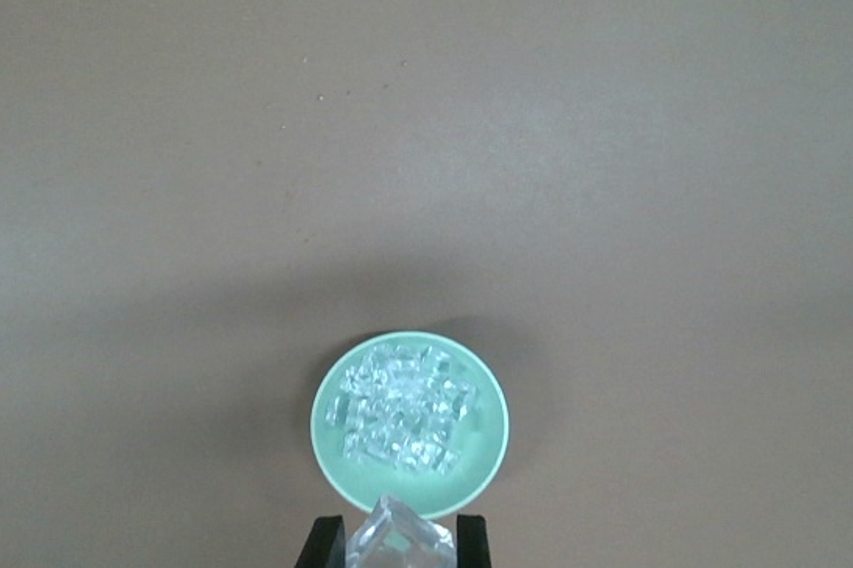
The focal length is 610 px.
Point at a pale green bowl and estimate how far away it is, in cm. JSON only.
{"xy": [432, 493], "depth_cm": 44.0}
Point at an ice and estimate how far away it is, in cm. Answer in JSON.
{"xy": [398, 556], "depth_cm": 16.9}
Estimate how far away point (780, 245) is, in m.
0.45
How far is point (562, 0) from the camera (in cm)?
41.3
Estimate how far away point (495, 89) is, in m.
0.42
